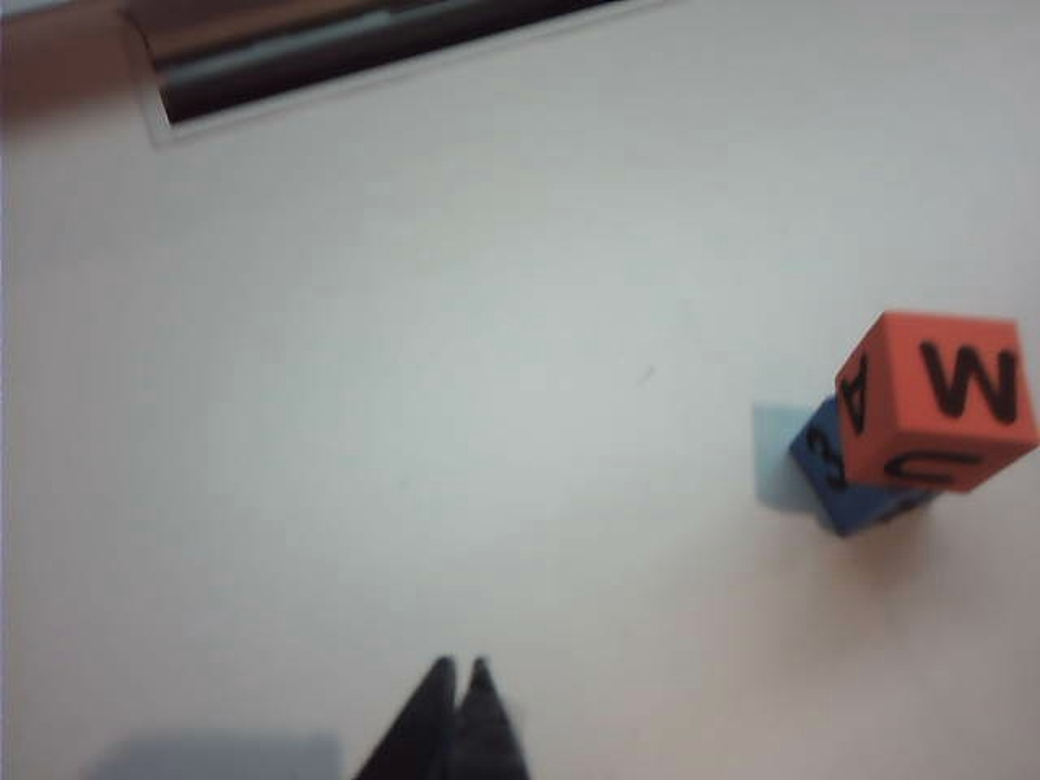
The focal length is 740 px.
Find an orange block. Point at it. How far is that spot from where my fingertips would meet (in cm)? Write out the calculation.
Where the fingertips would meet: pixel (461, 687), depth ≈ 9.5 cm
Orange block: pixel (933, 394), depth ≈ 26.6 cm
Ahead = object depth − fingertip depth = 26.6 − 9.5 = 17.1 cm
Right of the fingertips ≈ 15.2 cm
Down from the fingertips ≈ -3.7 cm
Straight-line distance = √(ahead² + right² + down²) = √(17.1² + 15.2² + (-3.7)²) = 23.2 cm
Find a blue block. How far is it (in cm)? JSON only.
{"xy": [857, 507], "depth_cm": 32.5}
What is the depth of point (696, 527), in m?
0.346
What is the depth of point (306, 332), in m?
0.390
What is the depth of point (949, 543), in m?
0.345
